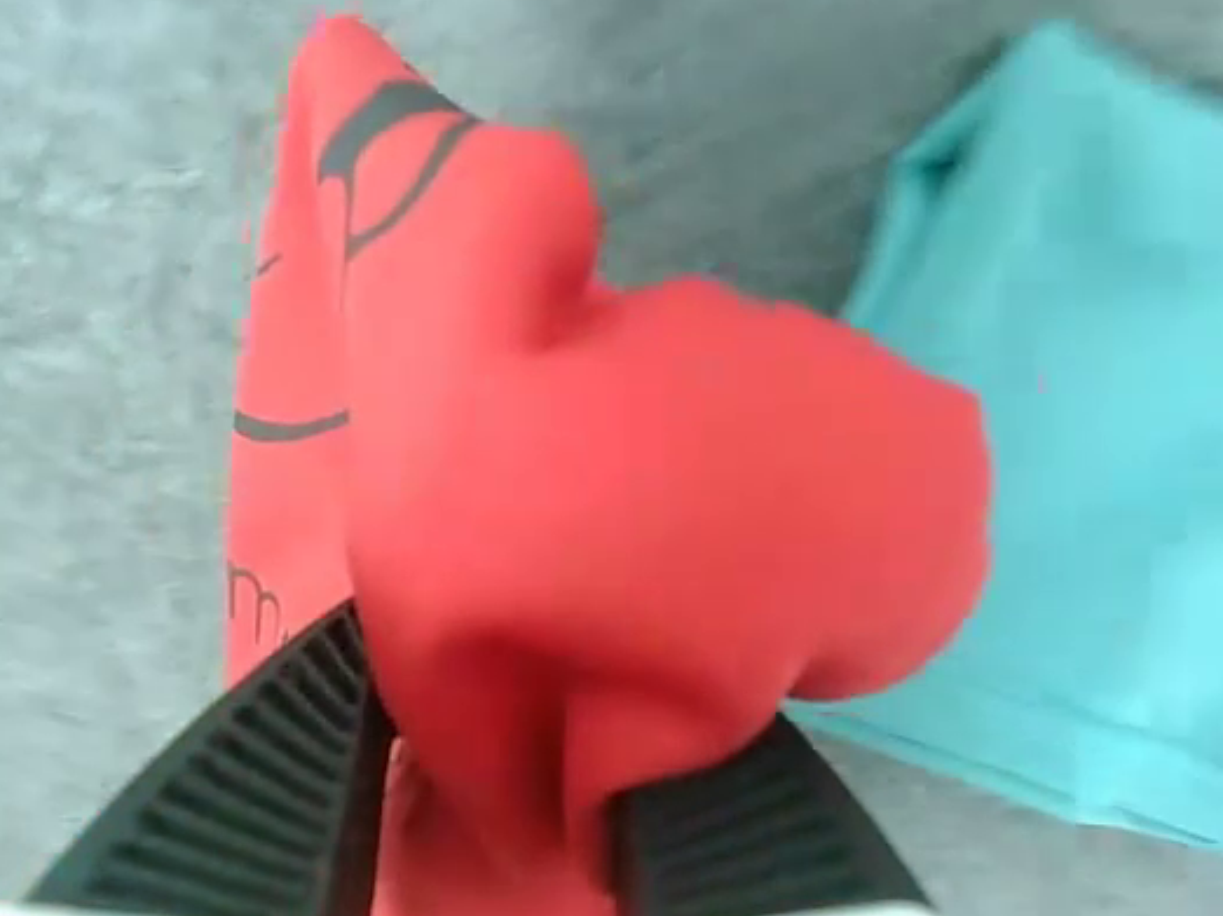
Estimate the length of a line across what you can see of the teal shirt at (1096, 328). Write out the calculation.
Real size ≈ 16.6 cm
Endpoints: (1033, 806), (1131, 65)
Size in the image = √((1131 − 1033)² + (806 − 65)²) = 747 px
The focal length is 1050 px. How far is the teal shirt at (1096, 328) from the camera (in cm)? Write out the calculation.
Depth = focal length × real size / size in the image = 1050 × 16.6 / 747 = 23.3 cm
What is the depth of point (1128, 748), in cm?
24.5
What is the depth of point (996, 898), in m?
0.293
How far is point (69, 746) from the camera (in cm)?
27.8
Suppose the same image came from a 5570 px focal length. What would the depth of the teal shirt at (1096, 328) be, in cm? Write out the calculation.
Depth = focal length × real size / size in the image = 5570 × 16.6 / 747 = 123.8 cm
